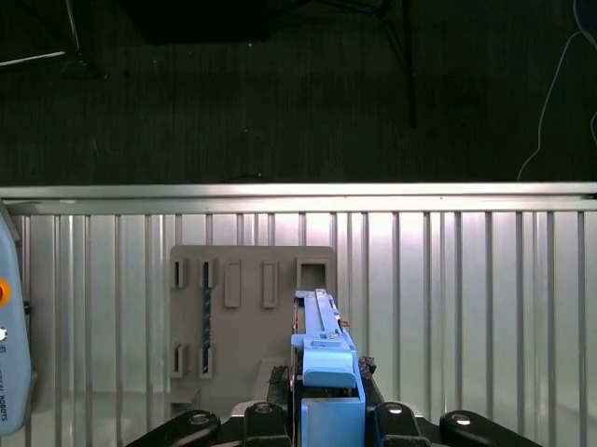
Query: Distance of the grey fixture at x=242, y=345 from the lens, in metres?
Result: Maybe 0.460m.
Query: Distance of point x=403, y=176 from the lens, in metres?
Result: Maybe 1.269m.
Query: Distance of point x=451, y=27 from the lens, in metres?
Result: Maybe 1.272m.
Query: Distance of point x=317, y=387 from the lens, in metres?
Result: Maybe 0.125m.
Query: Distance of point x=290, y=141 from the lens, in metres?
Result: Maybe 1.273m.
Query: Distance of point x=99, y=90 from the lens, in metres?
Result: Maybe 1.285m.
